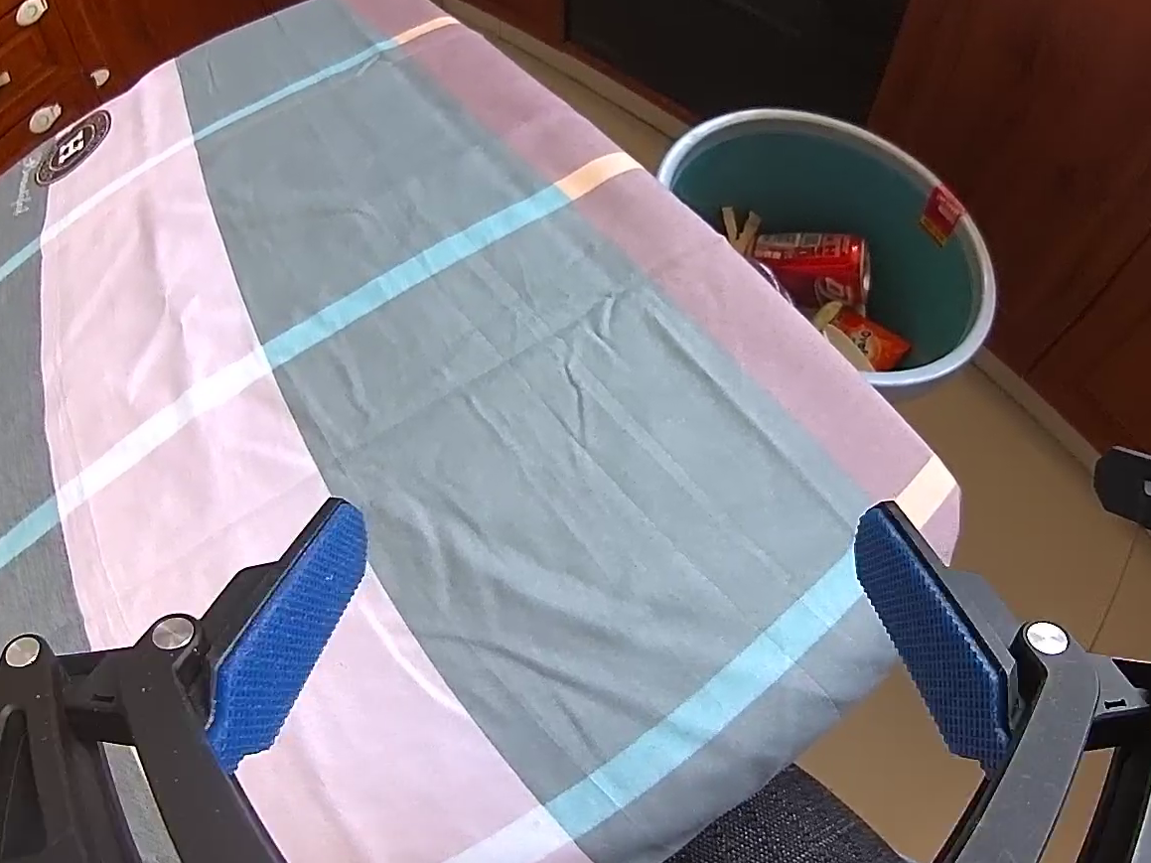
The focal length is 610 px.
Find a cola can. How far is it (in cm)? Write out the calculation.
Position in the image: (814, 266)
Endpoints: (810, 232), (812, 306)
Span in the image = sqrt((812 - 810)^2 + (306 - 232)^2) = 74 px
Actual span: about 5.7 cm
Distance = focal length * actual span / span in the image = 610 * 5.7 / 74 = 47.0 cm
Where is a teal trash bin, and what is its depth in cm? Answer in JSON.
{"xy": [809, 172], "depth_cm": 44.6}
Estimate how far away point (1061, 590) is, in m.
0.62
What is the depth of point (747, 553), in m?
0.20
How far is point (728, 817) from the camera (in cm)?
18.6
